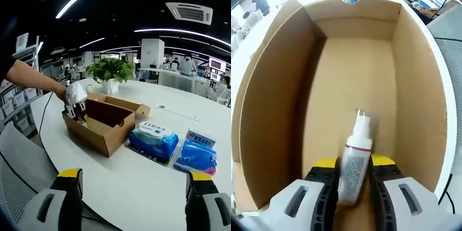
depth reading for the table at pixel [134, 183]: 21 cm
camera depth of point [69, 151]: 33 cm
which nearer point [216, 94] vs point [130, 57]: point [216, 94]
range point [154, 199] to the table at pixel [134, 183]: 7 cm
